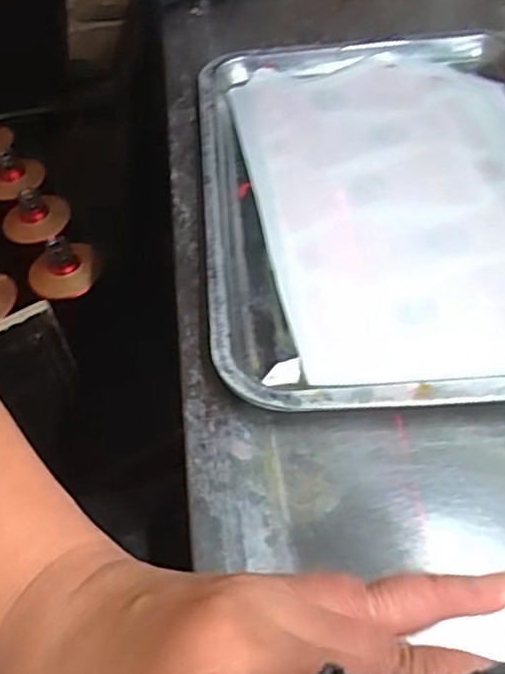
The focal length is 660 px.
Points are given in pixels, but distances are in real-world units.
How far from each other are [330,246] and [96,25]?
0.628 metres

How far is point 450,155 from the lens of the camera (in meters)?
0.477

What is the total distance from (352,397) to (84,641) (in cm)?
17.7

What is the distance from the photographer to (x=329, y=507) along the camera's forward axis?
31.4 centimetres

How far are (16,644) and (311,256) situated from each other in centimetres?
27.9

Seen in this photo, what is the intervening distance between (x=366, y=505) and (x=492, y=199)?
23.2 cm

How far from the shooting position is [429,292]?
40.1 cm

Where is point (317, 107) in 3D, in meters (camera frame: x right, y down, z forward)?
(0.049, -0.180, 0.509)

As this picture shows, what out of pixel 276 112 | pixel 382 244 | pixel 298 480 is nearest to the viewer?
pixel 298 480

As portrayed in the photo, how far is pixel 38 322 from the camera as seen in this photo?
0.522 metres

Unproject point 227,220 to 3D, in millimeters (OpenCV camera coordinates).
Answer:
(-17, -76, 419)

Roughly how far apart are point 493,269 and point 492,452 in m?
0.123

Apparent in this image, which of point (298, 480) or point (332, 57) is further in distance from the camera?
point (332, 57)

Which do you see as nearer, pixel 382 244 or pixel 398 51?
pixel 382 244

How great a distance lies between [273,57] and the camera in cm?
54.1

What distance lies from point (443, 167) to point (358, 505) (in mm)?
262

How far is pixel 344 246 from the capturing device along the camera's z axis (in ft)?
1.386

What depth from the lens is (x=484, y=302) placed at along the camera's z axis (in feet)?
1.287

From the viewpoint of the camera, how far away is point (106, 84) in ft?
5.060

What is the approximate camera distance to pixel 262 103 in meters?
0.515

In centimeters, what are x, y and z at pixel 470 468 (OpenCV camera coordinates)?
(10.0, 5.9, 32.8)

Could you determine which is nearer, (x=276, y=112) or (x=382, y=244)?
(x=382, y=244)

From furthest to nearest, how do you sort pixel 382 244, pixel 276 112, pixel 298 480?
1. pixel 276 112
2. pixel 382 244
3. pixel 298 480
